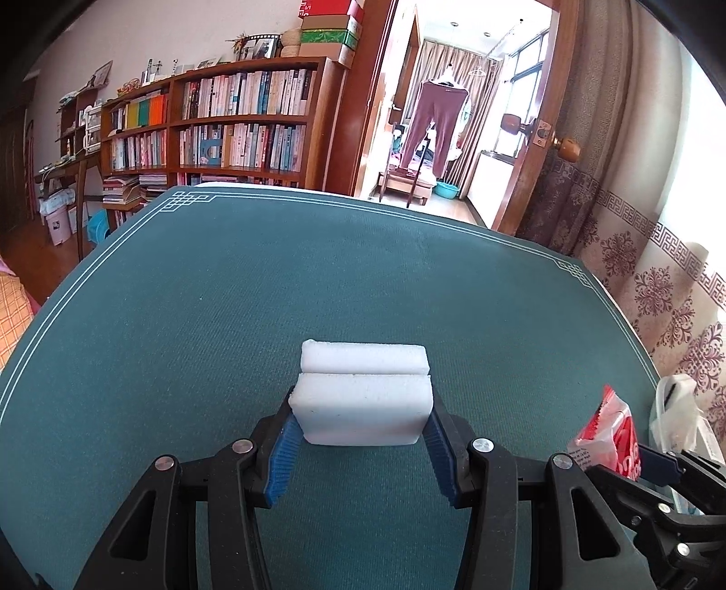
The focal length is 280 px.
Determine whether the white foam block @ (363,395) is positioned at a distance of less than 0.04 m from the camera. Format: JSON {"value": false}
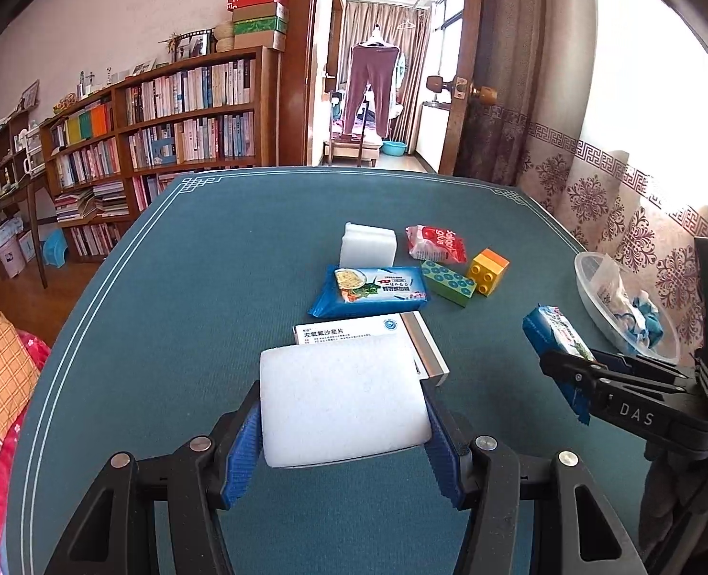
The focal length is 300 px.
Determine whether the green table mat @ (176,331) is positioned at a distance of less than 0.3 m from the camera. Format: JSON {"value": true}
